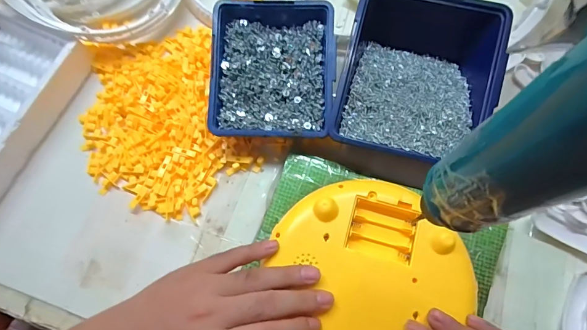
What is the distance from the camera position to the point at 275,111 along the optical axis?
35.2cm

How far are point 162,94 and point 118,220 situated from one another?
141mm

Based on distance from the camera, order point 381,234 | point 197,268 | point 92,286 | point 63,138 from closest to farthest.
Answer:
point 197,268, point 381,234, point 92,286, point 63,138

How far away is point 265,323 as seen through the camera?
24.4 cm

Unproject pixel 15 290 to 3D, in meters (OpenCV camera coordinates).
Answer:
(-0.274, 0.125, 0.344)

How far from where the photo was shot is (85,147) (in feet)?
1.245

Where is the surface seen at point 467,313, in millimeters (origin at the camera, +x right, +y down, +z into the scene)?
(140, 119, 269)

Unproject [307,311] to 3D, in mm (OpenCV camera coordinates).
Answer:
(10, 111, 256)

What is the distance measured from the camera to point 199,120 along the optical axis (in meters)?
0.370

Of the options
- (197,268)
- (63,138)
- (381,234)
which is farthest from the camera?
(63,138)

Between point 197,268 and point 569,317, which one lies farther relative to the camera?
point 569,317

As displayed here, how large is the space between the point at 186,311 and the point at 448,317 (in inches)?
7.74

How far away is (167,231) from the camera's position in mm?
355

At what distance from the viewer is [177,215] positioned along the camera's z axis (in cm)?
35.7

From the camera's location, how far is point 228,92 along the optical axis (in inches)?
13.79

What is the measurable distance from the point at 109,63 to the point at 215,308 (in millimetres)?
315

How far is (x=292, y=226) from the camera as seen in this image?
297mm

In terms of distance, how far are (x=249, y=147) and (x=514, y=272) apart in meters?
0.294

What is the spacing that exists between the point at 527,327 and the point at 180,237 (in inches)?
13.64

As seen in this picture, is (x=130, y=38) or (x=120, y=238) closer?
(x=120, y=238)

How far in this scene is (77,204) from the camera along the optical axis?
365 mm

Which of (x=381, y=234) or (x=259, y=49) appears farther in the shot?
(x=259, y=49)

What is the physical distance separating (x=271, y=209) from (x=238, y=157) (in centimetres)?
6.8
